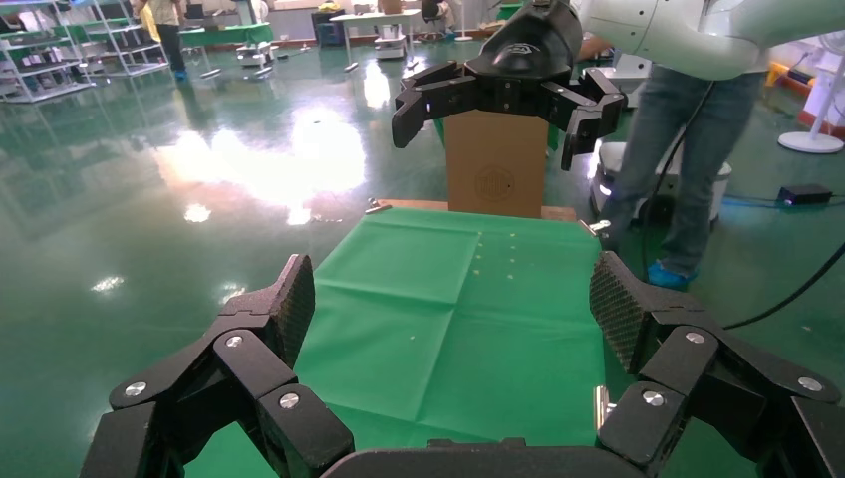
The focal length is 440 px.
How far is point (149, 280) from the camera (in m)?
2.098
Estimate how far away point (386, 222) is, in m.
1.081
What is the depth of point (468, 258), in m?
0.953
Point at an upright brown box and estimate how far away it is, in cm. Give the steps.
Pixel: (494, 164)
Endpoints: (445, 160), (545, 167)
Span in pixels = √((545 − 445)² + (167 − 160)²) = 100 px
Actual span ≈ 37.7 cm
Distance = focal length × actual span / span in pixels = 440 × 37.7 / 100 = 165.9 cm
